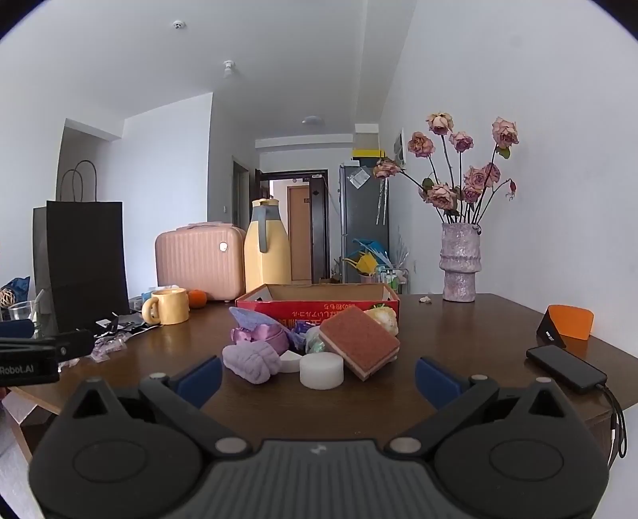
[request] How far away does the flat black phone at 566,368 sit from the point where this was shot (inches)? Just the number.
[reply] 12.4
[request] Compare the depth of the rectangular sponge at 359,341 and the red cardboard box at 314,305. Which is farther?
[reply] red cardboard box
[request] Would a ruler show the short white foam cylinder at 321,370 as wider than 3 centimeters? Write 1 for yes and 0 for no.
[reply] 1
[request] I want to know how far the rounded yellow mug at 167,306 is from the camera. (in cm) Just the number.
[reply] 65.7
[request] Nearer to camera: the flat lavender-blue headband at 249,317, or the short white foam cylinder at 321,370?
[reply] short white foam cylinder
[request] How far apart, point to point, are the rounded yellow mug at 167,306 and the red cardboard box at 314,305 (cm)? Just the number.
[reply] 36.8
